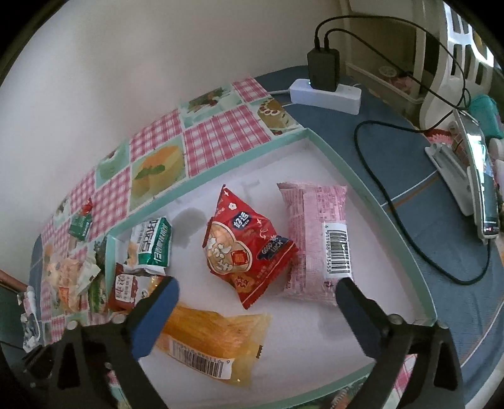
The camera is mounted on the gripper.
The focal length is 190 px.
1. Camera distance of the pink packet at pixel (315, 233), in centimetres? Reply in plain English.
The pink packet at pixel (315, 233) lies at roughly 13.5 centimetres from the camera.
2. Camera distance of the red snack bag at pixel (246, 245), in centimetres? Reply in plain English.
The red snack bag at pixel (246, 245) lies at roughly 14.0 centimetres from the camera.
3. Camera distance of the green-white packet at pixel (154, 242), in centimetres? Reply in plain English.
The green-white packet at pixel (154, 242) lies at roughly 18.2 centimetres from the camera.
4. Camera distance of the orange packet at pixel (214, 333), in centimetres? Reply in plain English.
The orange packet at pixel (214, 333) lies at roughly 11.8 centimetres from the camera.
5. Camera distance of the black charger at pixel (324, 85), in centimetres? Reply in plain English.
The black charger at pixel (324, 85) lies at roughly 22.5 centimetres from the camera.
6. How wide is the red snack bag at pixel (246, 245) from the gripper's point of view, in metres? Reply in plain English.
The true width of the red snack bag at pixel (246, 245) is 0.070 metres.
